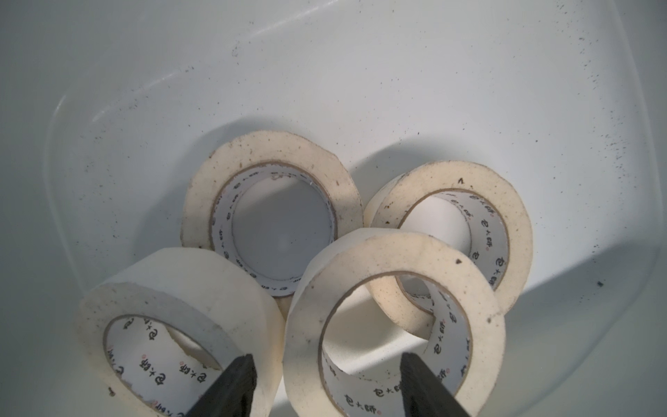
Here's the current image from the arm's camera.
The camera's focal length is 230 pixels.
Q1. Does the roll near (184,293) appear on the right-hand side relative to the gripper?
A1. no

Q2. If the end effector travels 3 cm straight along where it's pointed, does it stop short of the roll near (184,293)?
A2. no

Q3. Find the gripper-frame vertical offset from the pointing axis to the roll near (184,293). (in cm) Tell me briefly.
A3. Move 1.1 cm up.

